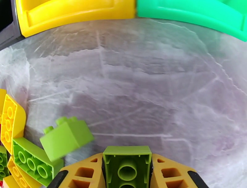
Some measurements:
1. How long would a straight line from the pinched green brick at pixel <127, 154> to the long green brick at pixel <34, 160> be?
9.3cm
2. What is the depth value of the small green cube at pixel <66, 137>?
7.6cm
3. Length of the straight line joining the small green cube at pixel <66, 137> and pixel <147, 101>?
6.8cm
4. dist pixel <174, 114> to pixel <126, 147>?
4.7cm
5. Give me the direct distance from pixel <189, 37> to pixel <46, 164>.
18.4cm
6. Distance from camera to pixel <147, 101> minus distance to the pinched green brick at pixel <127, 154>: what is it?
3.0cm
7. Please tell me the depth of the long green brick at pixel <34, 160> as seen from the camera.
8.6cm
